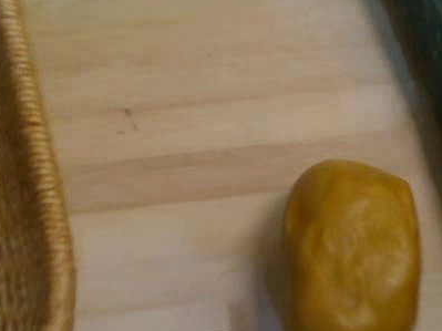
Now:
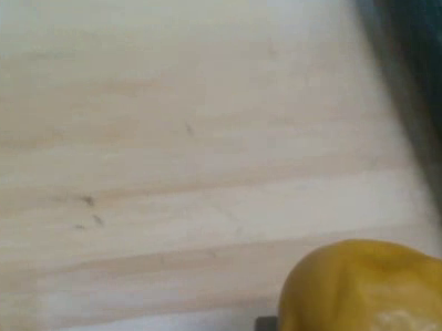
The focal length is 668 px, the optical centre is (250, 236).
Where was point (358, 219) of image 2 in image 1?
[347, 127]
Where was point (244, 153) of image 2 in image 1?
[252, 74]
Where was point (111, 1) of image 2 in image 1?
out of view
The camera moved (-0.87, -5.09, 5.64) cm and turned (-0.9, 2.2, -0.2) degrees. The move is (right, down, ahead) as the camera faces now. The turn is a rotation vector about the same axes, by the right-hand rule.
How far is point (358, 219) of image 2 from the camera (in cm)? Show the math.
In image 1: (347, 127)
Lens distortion: small
Corrected for the turn = (347, 127) rotated by (0.9, -2.2, 0.2) degrees = (322, 117)
Disparity in y = 117 - 219 = -102 px
Pixels from centre = 117 - 236 = -119 px
Depth = (focal length * move down - pixels from centre * move ahead) / disparity = (668 * (-5.09) - (-119) * 5.64) / (-102) = (-3400.12 - (-671.16)) / (-102) = -2728.96 / (-102) = 26.8 cm
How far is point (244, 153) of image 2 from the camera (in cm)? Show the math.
In image 1: (252, 74)
Lens distortion: small
Corrected for the turn = (252, 74) rotated by (0.9, -2.2, 0.2) degrees = (227, 63)
Disparity in y = 63 - 153 = -90 px
Pixels from centre = 63 - 236 = -173 px
Depth = (focal length * move down - pixels from centre * move ahead) / disparity = (668 * (-5.09) - (-173) * 5.64) / (-90) = (-3400.12 - (-975.72)) / (-90) = -2424.4 / (-90) = 26.9 cm
